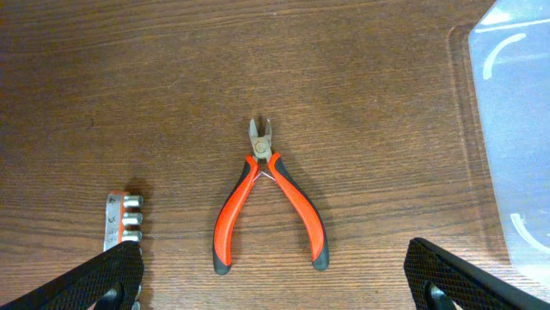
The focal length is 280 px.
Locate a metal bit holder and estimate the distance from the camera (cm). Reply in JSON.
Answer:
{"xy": [123, 219], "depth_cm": 19.6}

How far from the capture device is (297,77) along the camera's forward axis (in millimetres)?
207

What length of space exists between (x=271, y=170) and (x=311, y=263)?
0.223ft

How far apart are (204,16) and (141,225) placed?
0.171 metres

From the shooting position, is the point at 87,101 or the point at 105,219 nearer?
the point at 105,219

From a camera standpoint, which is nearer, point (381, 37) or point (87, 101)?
point (381, 37)

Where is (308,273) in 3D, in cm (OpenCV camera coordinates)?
(2.2, 7.9, 18.7)

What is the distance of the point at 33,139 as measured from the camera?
0.231 m

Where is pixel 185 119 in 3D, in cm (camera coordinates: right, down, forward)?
(-7.0, -2.8, 21.5)

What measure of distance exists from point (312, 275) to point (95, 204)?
172 millimetres

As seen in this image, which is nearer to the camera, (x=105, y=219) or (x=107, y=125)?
(x=105, y=219)

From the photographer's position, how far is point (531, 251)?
0.562ft

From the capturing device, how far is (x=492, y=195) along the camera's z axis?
0.179 m

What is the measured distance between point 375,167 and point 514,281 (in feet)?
0.350

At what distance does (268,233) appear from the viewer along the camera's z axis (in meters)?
0.194

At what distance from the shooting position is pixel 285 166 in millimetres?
199

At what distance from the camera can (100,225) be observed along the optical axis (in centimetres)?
21.2

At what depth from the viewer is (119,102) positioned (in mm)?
225
